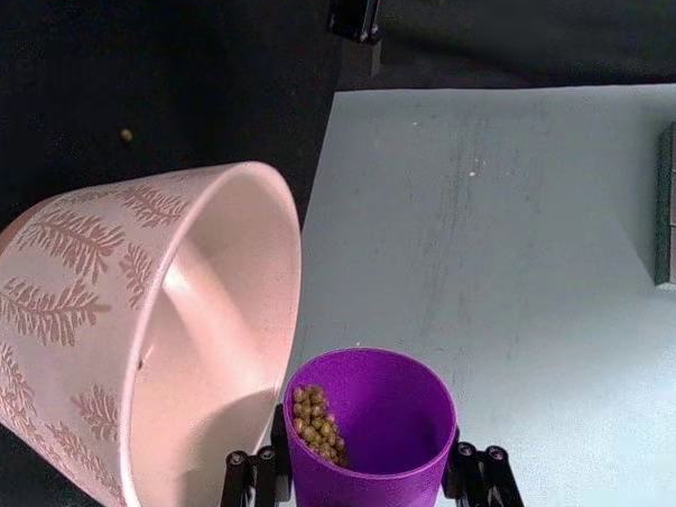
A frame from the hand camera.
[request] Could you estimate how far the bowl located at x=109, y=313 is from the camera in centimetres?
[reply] 10.9 centimetres
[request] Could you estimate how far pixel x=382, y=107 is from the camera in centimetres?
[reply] 83.8 centimetres
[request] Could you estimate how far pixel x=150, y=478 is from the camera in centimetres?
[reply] 16.2 centimetres
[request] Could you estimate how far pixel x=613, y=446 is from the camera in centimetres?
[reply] 63.3 centimetres
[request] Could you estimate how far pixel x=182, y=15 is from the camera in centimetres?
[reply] 22.5 centimetres
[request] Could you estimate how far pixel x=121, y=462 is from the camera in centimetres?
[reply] 10.7 centimetres
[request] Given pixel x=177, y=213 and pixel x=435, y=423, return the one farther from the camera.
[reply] Pixel x=435, y=423
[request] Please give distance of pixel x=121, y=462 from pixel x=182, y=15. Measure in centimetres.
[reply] 21.2 centimetres
